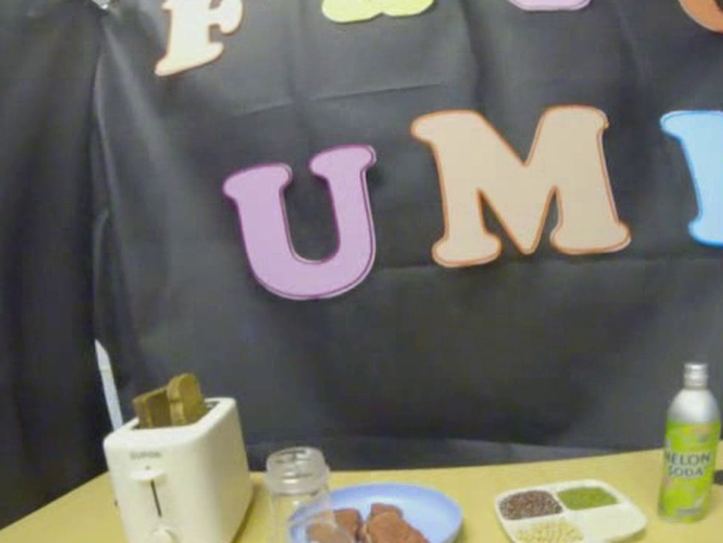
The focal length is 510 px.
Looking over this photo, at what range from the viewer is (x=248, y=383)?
1014mm

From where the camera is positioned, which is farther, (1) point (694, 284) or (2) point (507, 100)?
(2) point (507, 100)

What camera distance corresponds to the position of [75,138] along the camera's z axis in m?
1.177

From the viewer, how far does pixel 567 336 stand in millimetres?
860

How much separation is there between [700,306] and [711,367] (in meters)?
0.128

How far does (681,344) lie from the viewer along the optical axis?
792 millimetres

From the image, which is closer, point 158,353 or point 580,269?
point 580,269

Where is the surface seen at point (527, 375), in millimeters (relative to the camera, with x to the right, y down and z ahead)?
(301, 204, 873)

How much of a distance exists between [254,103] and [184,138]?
0.632ft

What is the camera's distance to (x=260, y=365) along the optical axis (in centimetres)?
101.4

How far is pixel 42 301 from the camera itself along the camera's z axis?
98.2cm

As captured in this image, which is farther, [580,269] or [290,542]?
[580,269]

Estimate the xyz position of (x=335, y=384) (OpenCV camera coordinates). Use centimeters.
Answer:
(-5.1, 25.1, 97.6)

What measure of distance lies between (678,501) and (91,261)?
130.6 centimetres

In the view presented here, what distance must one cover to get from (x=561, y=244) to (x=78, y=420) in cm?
110.2

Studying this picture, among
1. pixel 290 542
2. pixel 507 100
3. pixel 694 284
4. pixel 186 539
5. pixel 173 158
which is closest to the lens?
pixel 290 542

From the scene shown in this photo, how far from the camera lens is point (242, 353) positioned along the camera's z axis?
102.5 centimetres

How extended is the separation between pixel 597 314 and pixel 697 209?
0.313 meters

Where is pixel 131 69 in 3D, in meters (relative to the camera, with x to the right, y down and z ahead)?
(-0.599, -0.667, 1.196)

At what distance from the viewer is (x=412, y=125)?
0.981 meters

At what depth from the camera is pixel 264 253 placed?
1040 mm

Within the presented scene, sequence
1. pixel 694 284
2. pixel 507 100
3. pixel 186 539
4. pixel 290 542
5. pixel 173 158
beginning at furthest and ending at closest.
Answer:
pixel 173 158, pixel 507 100, pixel 694 284, pixel 186 539, pixel 290 542

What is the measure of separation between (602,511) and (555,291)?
49.1 centimetres
